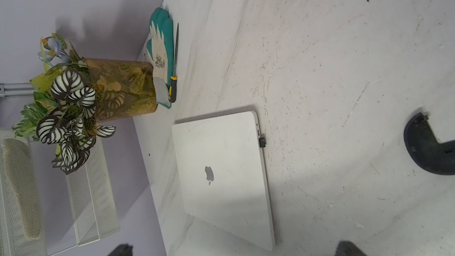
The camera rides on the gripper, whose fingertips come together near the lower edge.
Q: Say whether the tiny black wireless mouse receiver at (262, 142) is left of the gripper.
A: no
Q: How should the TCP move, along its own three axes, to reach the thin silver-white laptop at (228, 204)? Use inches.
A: In the end effector's own frame, reaching the thin silver-white laptop at (228, 204) takes a move of 0.4 inches left, 9.6 inches down and 10.8 inches forward.
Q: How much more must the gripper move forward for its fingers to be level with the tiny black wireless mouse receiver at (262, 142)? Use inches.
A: About 10.0 inches along the axis.
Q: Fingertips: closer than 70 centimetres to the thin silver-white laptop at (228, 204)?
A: yes
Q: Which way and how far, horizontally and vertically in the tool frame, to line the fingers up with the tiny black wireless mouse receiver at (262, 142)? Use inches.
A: It's 1.8 inches right and 4.0 inches down in the gripper's frame.
